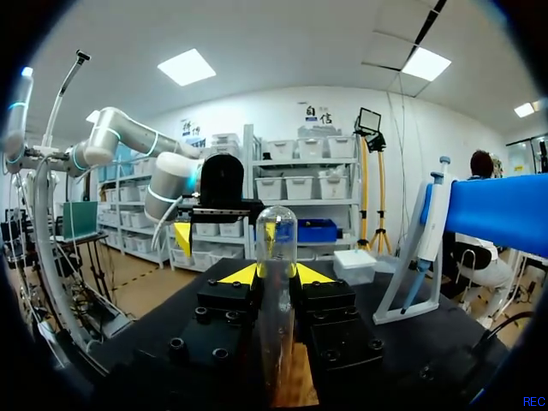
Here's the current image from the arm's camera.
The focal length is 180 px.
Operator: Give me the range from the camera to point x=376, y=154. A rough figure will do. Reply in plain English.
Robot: Around 2.1 m.
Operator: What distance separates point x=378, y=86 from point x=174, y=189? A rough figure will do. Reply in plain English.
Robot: Best guess: 2.9 m.
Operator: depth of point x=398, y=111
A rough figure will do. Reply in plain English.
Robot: I'd say 2.1 m.
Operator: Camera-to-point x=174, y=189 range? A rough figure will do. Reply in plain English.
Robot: The depth is 0.4 m.
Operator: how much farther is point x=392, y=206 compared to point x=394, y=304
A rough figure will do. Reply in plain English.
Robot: Roughly 1.8 m.
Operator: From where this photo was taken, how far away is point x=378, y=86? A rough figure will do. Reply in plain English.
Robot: Point x=378, y=86 sits about 2.0 m away.
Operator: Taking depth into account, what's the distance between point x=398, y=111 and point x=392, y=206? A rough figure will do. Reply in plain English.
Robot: ~1.5 m
